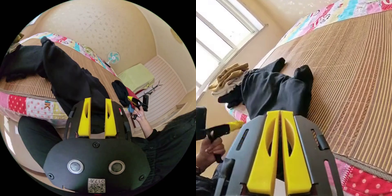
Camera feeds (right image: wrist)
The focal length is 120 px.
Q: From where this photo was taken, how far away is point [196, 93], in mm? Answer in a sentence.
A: The estimated depth of point [196, 93] from the camera is 1504 mm.
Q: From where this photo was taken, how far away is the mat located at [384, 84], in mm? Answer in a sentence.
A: The estimated depth of the mat located at [384, 84] from the camera is 299 mm.
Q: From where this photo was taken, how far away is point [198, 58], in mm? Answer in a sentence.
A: The estimated depth of point [198, 58] from the camera is 1569 mm.
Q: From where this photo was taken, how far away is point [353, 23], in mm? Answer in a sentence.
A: The estimated depth of point [353, 23] from the camera is 656 mm.
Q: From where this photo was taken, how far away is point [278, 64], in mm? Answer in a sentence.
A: The estimated depth of point [278, 64] from the camera is 821 mm.
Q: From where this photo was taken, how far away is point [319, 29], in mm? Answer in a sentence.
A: The estimated depth of point [319, 29] from the camera is 936 mm.
